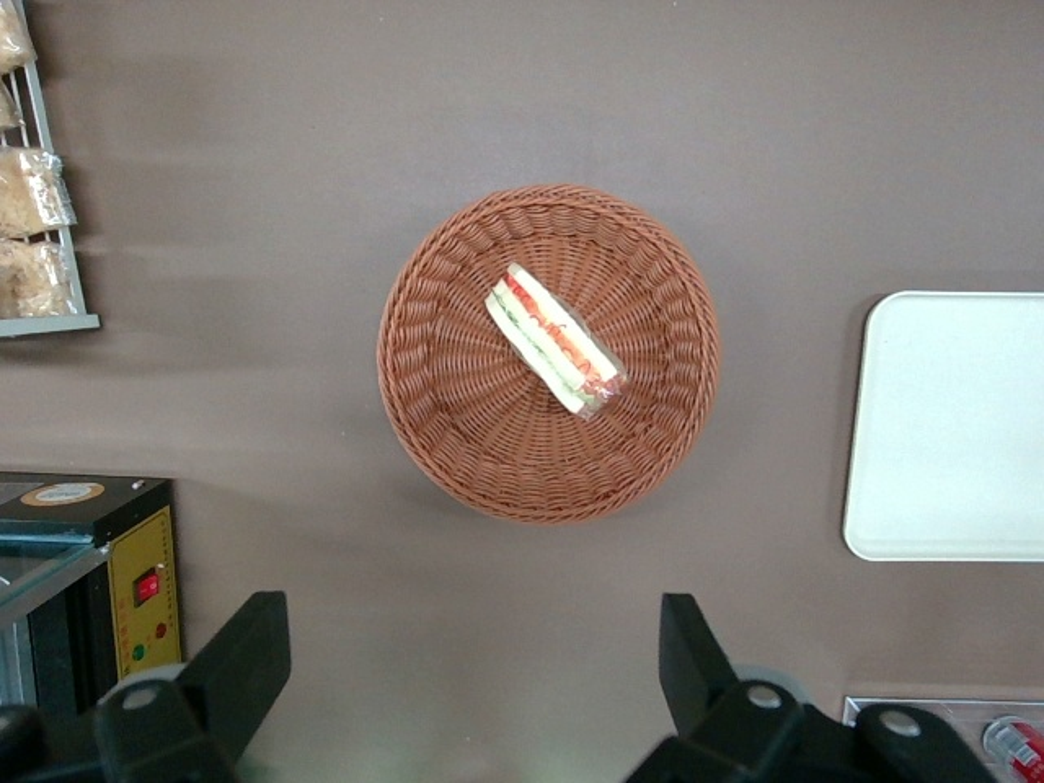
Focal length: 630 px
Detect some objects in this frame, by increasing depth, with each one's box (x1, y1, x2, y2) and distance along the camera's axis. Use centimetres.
1. wrapped sandwich: [486, 263, 626, 419], 49.5 cm
2. gray metal rack: [0, 0, 100, 338], 54.1 cm
3. bagged bread: [0, 240, 75, 318], 54.3 cm
4. brown wicker basket: [377, 184, 719, 524], 59.5 cm
5. white tray: [843, 292, 1044, 561], 61.3 cm

